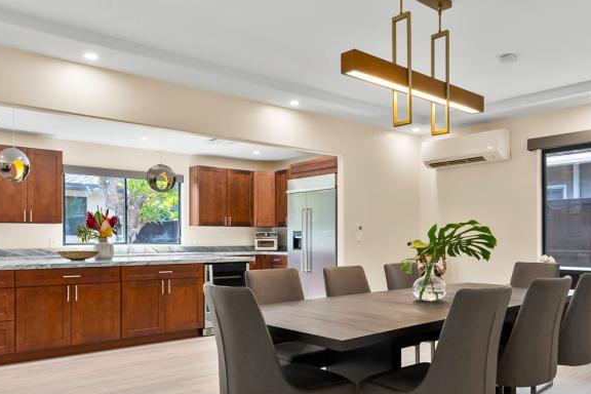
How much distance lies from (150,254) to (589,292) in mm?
6303

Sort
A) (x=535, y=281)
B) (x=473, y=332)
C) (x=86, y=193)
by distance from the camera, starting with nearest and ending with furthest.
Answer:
(x=473, y=332), (x=535, y=281), (x=86, y=193)

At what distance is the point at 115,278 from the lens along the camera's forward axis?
5.45 m

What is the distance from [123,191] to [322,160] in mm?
2945

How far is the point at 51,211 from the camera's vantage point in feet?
23.4

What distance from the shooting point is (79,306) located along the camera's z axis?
17.1ft

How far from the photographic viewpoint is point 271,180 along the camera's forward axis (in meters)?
8.50

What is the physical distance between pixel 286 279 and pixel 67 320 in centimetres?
256

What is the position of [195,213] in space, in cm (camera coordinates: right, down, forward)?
(-143, 29, 818)

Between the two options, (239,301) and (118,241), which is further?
(118,241)

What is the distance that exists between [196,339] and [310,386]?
3801 mm

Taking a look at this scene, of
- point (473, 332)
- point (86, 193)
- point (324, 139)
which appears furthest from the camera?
point (86, 193)

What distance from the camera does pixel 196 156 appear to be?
834 centimetres

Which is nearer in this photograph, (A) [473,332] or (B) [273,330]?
(A) [473,332]

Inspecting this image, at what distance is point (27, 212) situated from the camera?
697 cm

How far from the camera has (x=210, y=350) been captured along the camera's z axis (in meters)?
5.24

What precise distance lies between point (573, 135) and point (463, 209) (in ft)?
5.31

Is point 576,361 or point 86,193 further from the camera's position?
point 86,193

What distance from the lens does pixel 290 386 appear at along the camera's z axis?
2.20m

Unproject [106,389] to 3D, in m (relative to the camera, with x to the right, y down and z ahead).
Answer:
(-1.35, 1.41, 3.97)

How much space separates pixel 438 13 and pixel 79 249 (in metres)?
4.19

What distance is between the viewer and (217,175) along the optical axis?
27.0ft

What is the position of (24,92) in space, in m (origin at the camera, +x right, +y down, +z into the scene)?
(-1.93, -0.73, 4.25)
